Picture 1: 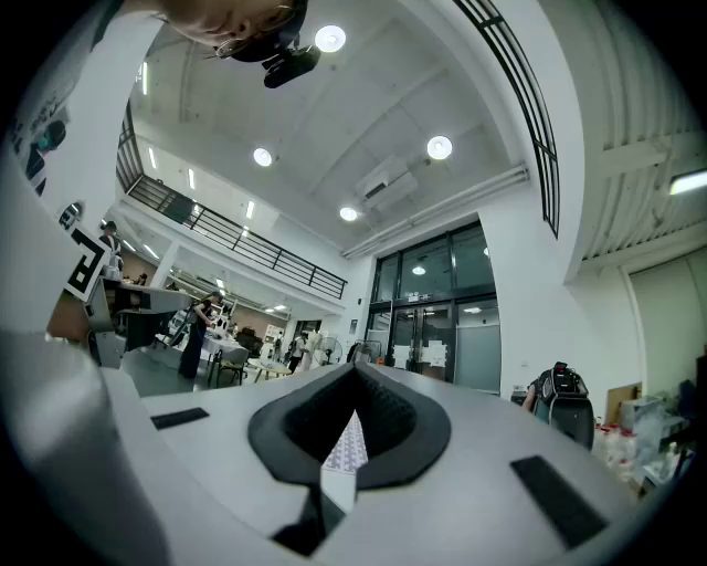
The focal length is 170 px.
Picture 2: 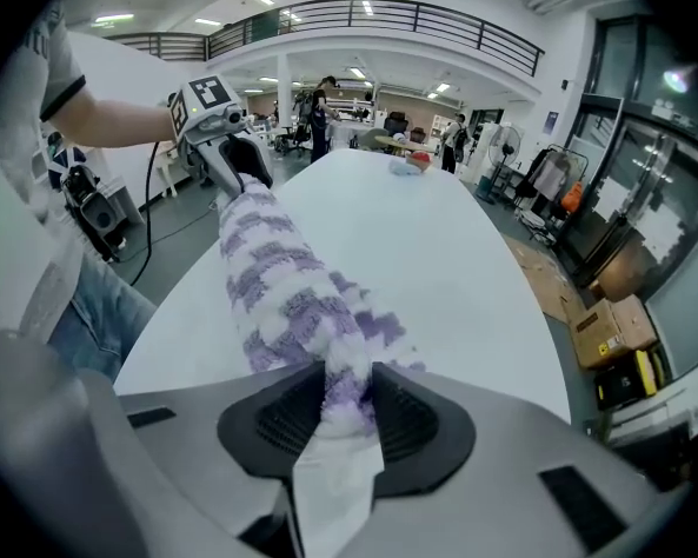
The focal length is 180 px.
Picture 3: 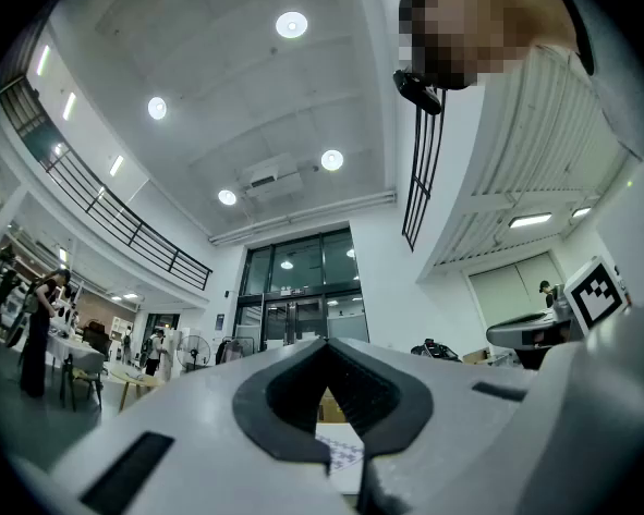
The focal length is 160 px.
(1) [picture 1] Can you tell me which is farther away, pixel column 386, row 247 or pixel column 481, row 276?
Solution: pixel column 386, row 247
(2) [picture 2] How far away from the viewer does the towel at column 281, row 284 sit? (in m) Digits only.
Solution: 0.13
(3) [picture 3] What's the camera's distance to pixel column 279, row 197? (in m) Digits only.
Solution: 4.71
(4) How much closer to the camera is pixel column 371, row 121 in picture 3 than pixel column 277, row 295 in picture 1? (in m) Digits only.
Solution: 2.17
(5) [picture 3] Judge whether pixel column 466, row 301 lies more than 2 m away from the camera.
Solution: yes
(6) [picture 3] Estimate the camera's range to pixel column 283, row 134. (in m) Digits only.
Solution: 3.29
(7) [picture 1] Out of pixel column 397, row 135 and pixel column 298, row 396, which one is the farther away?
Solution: pixel column 397, row 135
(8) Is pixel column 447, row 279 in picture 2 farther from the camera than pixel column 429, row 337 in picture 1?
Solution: no
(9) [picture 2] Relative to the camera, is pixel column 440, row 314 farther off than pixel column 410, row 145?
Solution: no
